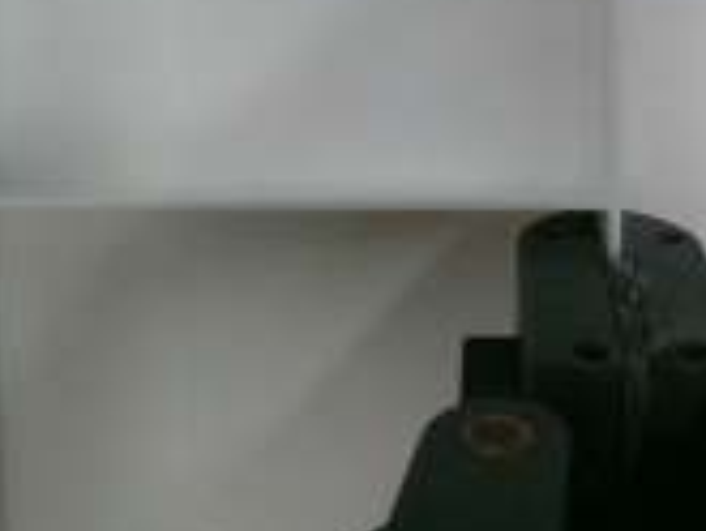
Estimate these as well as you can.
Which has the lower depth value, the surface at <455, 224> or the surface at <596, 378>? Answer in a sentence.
The surface at <596, 378> sits closer.
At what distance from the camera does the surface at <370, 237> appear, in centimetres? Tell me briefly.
Estimated at 17.1 centimeters.
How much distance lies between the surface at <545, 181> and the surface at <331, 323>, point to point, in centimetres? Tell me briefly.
4.7 centimeters or so.
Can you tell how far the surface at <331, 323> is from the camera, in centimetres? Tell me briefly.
About 17.3 centimeters from the camera.
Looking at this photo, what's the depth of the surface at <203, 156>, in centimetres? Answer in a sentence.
I'd estimate 17.6 centimeters.
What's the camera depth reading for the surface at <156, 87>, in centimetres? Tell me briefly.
Somewhere near 17.6 centimeters.
